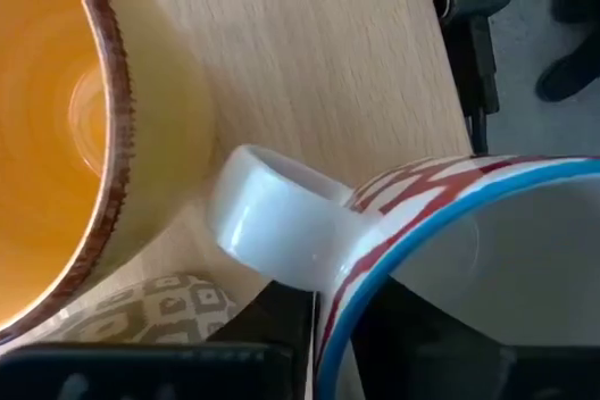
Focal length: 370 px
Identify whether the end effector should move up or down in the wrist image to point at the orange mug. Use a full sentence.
In the wrist camera image, pointing straight at the orange mug requires the gripper to move up.

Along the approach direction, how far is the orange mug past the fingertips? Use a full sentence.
For the fingertips to be even with the orange mug, the arm must advance 5.3 centimetres.

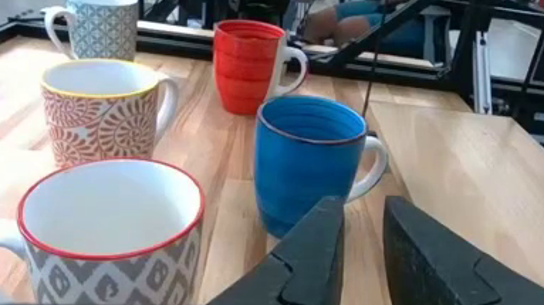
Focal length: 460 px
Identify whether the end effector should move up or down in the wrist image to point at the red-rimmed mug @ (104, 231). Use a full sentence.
In the wrist camera image, pointing straight at the red-rimmed mug @ (104, 231) requires the gripper to move down.

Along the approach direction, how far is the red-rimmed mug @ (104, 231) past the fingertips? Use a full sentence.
For the fingertips to be even with the red-rimmed mug @ (104, 231), the arm must advance 12.4 centimetres.

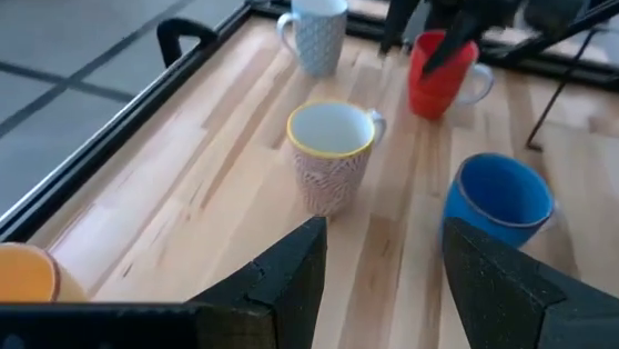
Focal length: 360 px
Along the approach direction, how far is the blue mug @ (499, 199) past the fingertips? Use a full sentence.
For the fingertips to be even with the blue mug @ (499, 199), the arm must advance 24.4 centimetres.

